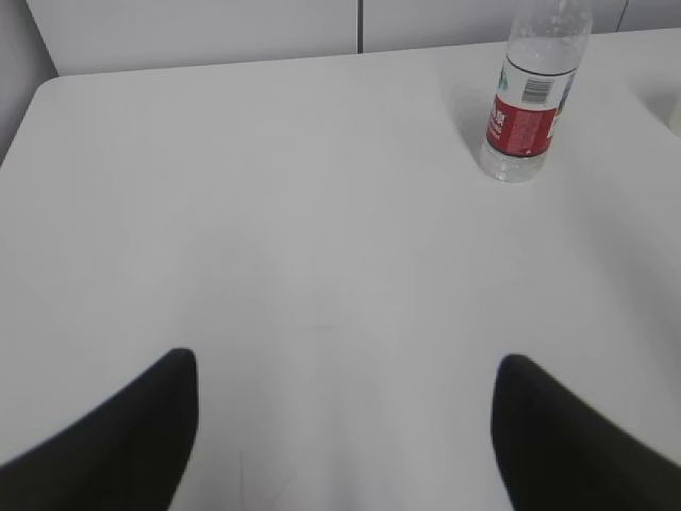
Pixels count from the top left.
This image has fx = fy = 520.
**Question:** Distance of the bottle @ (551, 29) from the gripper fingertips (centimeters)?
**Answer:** Approximately 38.7 cm

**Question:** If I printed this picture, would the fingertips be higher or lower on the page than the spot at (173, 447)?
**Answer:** Higher

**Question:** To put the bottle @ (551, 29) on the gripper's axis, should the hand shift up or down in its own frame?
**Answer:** Up

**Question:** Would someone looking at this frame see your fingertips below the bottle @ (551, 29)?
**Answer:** Yes

